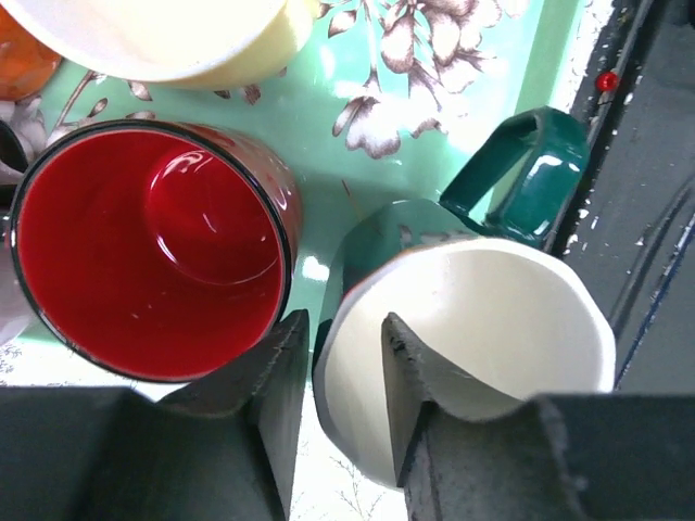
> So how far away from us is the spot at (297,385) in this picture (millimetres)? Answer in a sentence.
The spot at (297,385) has a depth from the camera of 137 mm.
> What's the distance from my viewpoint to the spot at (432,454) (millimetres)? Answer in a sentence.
Seen from the camera, the spot at (432,454) lies at a depth of 79 mm.
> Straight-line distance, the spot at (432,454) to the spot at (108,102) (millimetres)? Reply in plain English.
Straight-line distance, the spot at (432,454) to the spot at (108,102): 209 mm.
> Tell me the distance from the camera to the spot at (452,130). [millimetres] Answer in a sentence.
As far as I can tell, the spot at (452,130) is 203 mm from the camera.
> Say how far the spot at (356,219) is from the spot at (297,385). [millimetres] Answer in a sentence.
The direct distance between the spot at (356,219) and the spot at (297,385) works out to 103 mm.
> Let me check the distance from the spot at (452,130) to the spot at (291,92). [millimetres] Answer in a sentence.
The segment joining the spot at (452,130) and the spot at (291,92) has a length of 78 mm.
